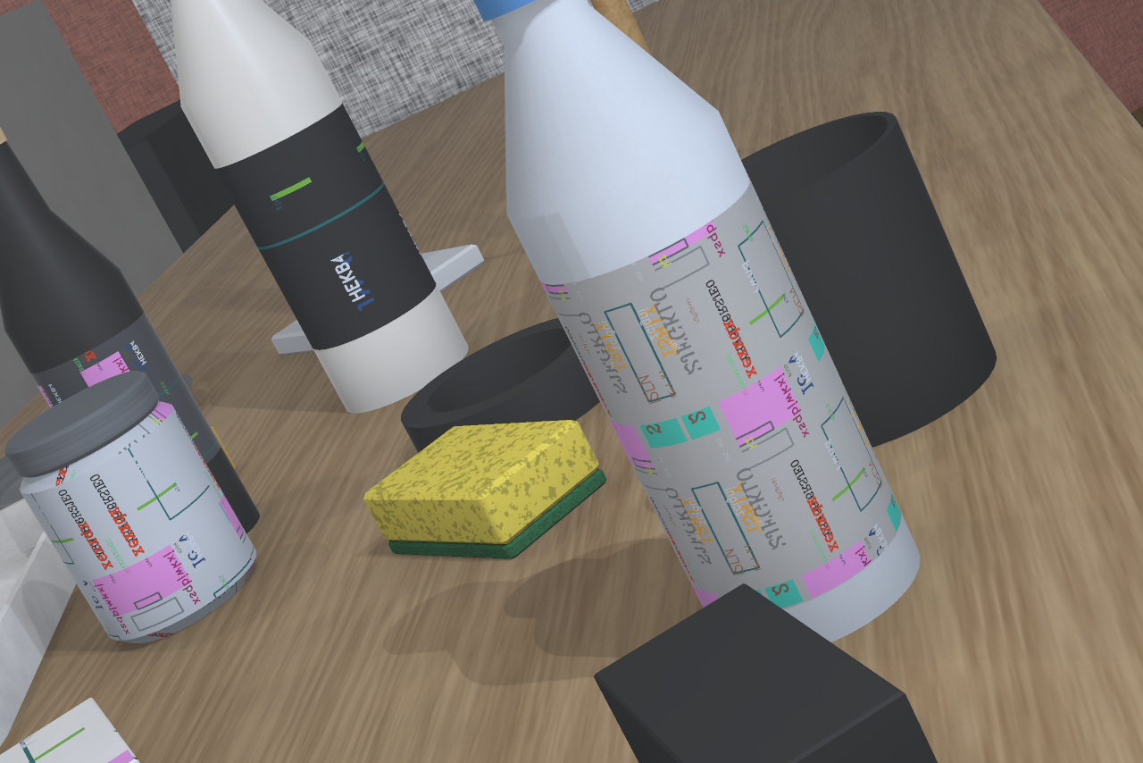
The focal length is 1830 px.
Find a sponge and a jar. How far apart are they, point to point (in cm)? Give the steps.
Sponge: at (486, 490), depth ≈ 68.5 cm
Jar: at (131, 508), depth ≈ 77.3 cm
Difference in the image plane ≈ 15.5 cm
Depth difference = 77.3 − 68.5 = 8.8 cm
Straight-line distance = √(difference in the image plane² + depth difference²) = √(15.5² + 8.8²) = 17.8 cm
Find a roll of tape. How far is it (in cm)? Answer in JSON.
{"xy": [498, 375], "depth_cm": 88.6}
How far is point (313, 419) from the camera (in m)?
1.02
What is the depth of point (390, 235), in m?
0.97
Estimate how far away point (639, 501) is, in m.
0.69
